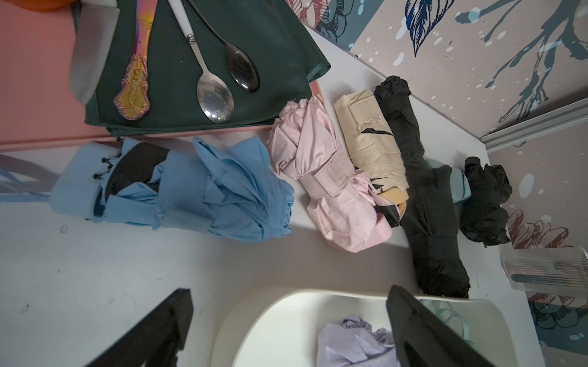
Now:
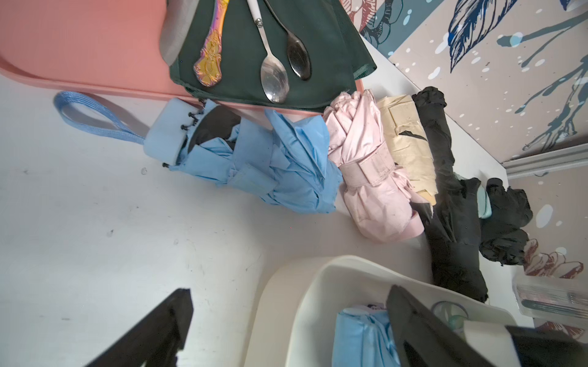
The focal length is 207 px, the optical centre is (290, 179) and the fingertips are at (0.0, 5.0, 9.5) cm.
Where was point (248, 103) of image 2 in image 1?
[185, 130]
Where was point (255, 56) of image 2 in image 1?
[190, 76]
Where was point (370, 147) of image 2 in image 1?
[324, 156]
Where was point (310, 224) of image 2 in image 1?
[270, 247]
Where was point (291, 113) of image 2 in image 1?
[237, 131]
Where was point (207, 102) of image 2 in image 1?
[125, 141]
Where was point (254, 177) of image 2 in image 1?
[184, 219]
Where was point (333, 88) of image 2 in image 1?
[286, 94]
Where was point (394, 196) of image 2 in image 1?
[356, 203]
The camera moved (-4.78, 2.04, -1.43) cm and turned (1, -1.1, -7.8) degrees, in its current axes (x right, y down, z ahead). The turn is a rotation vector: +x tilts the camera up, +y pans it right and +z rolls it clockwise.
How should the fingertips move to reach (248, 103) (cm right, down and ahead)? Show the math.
Match in image 1: (185, 130)
Lens distortion: small
Without the rotation = (185, 130) rotated by (-1, 1.1, 7.8) degrees = (198, 121)
Disparity in x = 198 - 248 = -50 px
Pixels from centre = 198 - 290 = -92 px
Depth = (focal length × move right - pixels from centre × move ahead) / disparity = (207 × (-4.78) - (-92) × (-1.43)) / (-50) = (-989.46 - 131.56) / (-50) = -1121.02 / (-50) = 22.4 cm
Right of the camera ≈ -4.6 cm
Down from the camera ≈ -7.7 cm
From the fingertips = (right, down, depth) - fingertips = (-4.6, -7.7, 22.4) - (0.0, 5.0, 9.5) = (-4.6, -12.7, 12.9) cm
Between the fingers? no
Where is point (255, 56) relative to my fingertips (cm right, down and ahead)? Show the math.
Match in image 1: (190, 76)
Lens distortion: small
Without the rotation = (190, 76) rotated by (-1, 1.1, 7.8) degrees = (210, 69)
Disparity in x = 210 - 255 = -45 px
Pixels from centre = 210 - 290 = -80 px
Depth = (focal length × move right - pixels from centre × move ahead) / disparity = (207 × (-4.78) - (-80) × (-1.43)) / (-45) = (-989.46 - 114.4) / (-45) = -1103.86 / (-45) = 24.5 cm
Right of the camera ≈ -4.1 cm
Down from the camera ≈ -13.8 cm
From the fingertips = (right, down, depth) - fingertips = (-4.1, -13.8, 24.5) - (0.0, 5.0, 9.5) = (-4.1, -18.8, 15.0) cm
Between the fingers? no
